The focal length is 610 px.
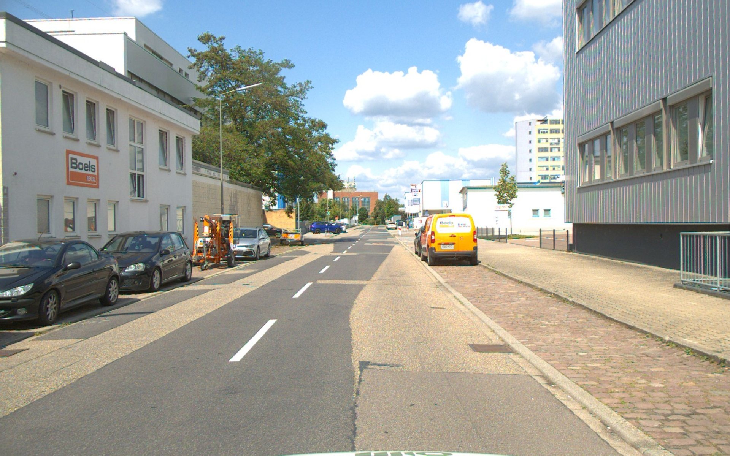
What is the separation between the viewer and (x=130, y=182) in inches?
888

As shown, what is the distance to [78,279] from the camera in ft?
36.2

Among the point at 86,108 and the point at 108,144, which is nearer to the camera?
the point at 86,108

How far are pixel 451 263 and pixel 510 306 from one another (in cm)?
1105

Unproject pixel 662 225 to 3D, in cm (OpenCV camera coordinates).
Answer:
(798, 4, 1680)

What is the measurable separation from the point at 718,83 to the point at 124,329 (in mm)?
12908

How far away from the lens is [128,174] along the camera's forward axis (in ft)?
73.5

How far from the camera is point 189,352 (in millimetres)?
7956

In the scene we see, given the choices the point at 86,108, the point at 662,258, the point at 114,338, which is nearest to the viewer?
the point at 114,338

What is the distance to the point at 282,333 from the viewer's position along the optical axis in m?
9.00

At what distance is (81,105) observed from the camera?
755 inches

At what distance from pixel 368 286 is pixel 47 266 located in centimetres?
715

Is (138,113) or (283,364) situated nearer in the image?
(283,364)

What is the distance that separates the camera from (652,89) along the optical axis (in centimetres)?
1660

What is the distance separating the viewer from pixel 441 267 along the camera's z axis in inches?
838

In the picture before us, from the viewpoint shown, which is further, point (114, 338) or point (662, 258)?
point (662, 258)

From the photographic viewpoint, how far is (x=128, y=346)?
8.55m

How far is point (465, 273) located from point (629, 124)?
6593 millimetres

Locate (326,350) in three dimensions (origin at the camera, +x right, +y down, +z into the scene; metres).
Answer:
(-0.57, 1.55, 7.86)

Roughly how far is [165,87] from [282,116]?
8.35 metres

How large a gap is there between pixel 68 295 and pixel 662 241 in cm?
1465

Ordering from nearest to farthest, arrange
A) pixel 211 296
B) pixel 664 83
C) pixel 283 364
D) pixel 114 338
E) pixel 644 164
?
pixel 283 364 → pixel 114 338 → pixel 211 296 → pixel 664 83 → pixel 644 164

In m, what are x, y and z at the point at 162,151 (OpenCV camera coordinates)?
(-8.99, -3.02, 26.53)
